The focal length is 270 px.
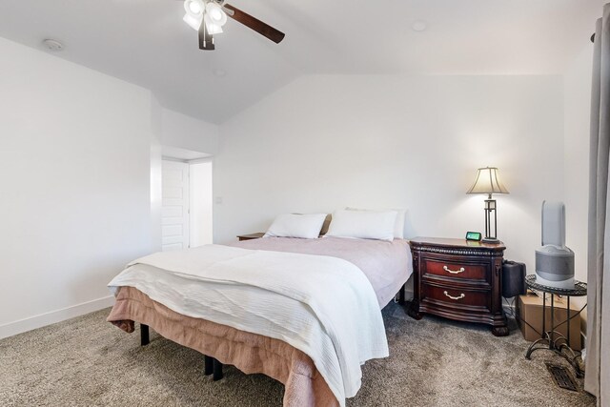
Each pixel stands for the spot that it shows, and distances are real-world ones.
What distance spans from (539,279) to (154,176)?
156 inches

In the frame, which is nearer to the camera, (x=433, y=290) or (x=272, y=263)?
(x=272, y=263)

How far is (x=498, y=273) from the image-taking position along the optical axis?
7.34 feet

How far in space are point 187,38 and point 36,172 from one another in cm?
184

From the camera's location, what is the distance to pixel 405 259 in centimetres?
245

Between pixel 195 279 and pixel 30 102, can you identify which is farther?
pixel 30 102

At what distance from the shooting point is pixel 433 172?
297cm

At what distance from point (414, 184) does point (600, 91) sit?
5.69 feet

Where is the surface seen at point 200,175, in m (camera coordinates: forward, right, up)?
(5.71, -2.23, 0.59)

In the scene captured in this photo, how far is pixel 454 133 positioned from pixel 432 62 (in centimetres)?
77

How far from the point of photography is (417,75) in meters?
3.05

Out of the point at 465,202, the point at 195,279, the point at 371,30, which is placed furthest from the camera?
the point at 465,202

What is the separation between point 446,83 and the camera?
9.59 feet

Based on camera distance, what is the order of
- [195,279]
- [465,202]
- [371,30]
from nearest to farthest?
[195,279] → [371,30] → [465,202]

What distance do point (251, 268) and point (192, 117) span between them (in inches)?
133

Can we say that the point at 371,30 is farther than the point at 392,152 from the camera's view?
No

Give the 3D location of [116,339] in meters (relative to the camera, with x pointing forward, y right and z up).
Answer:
(2.14, -1.50, -1.09)

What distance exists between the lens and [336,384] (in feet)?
3.49

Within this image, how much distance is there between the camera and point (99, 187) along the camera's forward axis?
286 cm

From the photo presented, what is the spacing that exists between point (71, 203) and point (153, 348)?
172 centimetres

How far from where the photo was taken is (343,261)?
166 cm

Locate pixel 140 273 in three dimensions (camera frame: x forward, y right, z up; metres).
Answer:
(1.81, -1.11, -0.47)

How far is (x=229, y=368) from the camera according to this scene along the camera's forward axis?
1.75 m
